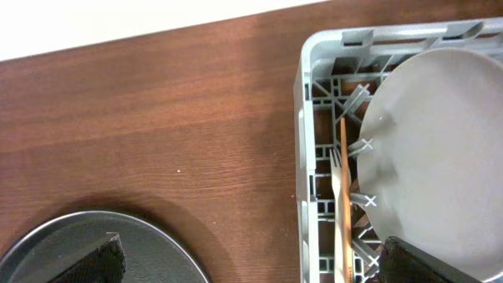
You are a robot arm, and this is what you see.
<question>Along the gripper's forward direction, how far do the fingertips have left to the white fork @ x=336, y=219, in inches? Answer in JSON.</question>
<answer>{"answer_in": 7.3}</answer>
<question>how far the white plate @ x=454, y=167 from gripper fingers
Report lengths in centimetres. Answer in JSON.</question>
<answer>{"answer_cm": 20.9}</answer>
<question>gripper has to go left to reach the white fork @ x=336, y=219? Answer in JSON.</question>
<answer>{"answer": false}</answer>
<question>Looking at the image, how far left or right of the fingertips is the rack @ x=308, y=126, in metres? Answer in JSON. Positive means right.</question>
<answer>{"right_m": 0.054}</answer>
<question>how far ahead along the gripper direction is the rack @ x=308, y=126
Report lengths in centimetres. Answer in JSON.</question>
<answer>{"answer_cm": 17.5}</answer>
